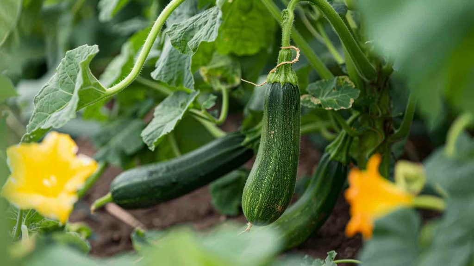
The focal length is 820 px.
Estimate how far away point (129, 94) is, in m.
1.353
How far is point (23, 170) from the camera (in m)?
0.743
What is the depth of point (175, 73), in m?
1.051
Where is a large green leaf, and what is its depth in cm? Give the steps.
Pixel: (65, 93)
Edges: (30, 140), (98, 48)
Apparent size = √((98 - 30)² + (140 - 48)²) = 114 px
Actual size ≈ 12.5 cm
Distance from the camera = focal length · actual size / apparent size = 820 · 12.5 / 114 = 89.9 cm
